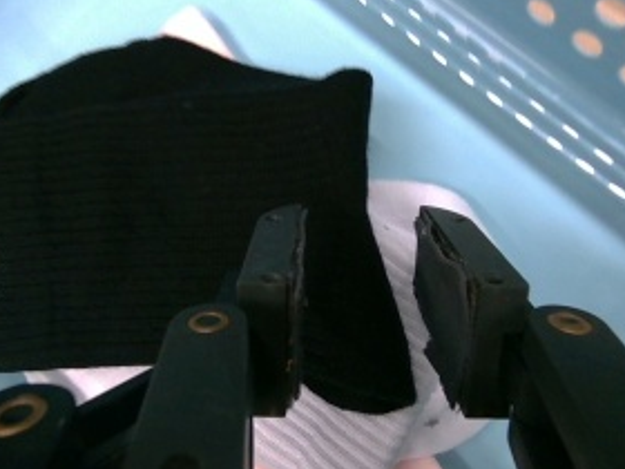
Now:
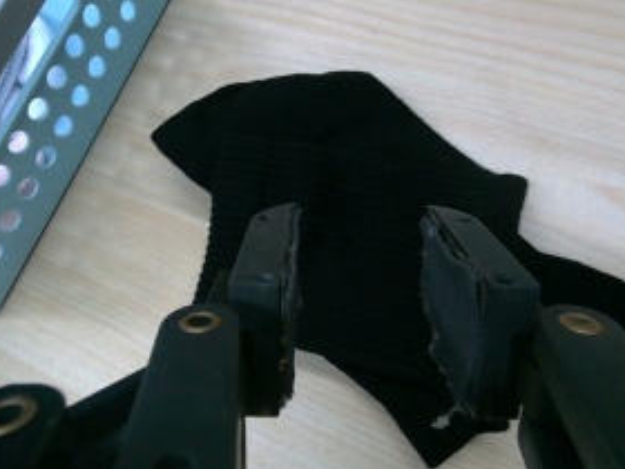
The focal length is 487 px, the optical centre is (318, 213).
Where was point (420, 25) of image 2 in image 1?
out of view
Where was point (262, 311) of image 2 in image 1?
on the gripper
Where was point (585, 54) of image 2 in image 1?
out of view
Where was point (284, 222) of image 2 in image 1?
on the gripper
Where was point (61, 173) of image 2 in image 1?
out of view
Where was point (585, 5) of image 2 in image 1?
out of view
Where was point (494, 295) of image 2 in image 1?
on the gripper
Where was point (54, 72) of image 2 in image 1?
out of view
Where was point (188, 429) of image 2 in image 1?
on the gripper
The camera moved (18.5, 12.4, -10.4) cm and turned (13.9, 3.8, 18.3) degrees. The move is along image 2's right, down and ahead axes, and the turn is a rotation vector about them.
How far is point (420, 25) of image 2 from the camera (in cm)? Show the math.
Match in image 1: out of view, so can't triangulate
Estimated depth ≈ 21.3 cm
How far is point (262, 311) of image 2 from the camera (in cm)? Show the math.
Match in image 1: it moves with the camera, so can't triangulate
Estimated depth ≈ 7.4 cm
